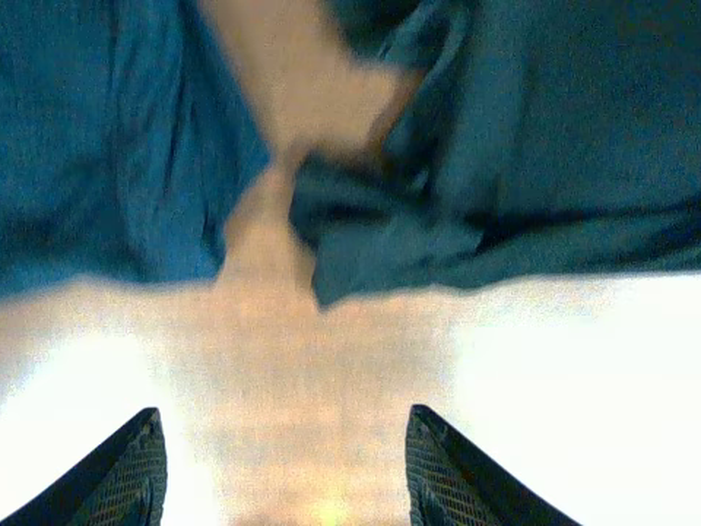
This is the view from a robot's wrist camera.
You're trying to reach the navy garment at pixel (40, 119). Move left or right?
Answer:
Left, judging by the image.
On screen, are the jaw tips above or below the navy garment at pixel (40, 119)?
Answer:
In the camera image, the jaw tips are below the navy garment at pixel (40, 119).
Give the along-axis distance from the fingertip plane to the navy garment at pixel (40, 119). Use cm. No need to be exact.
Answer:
Roughly 26 centimetres.
